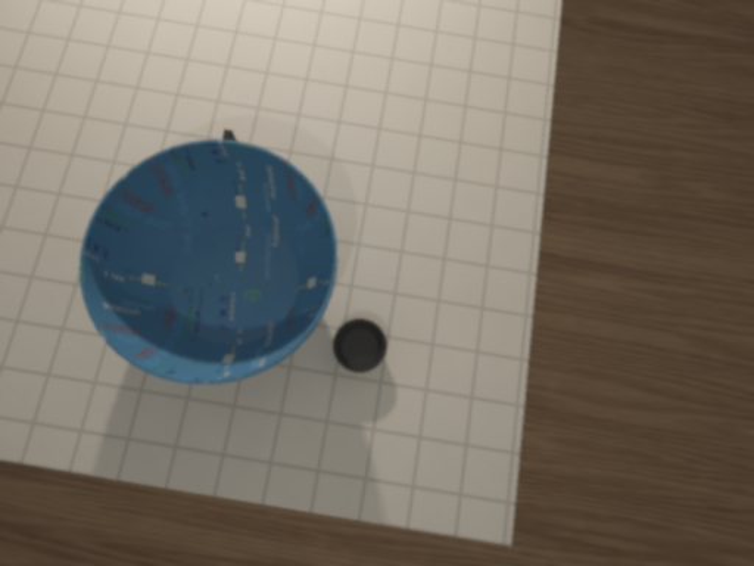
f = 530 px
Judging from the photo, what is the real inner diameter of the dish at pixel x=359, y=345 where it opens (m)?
0.046

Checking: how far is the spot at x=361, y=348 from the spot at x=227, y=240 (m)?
0.167

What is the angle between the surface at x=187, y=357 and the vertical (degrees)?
33

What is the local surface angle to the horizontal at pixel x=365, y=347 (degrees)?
0

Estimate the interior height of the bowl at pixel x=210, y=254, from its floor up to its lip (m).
0.088

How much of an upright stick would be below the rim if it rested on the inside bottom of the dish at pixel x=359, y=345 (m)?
0.013

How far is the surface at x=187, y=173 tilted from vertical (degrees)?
16

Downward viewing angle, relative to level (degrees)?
76

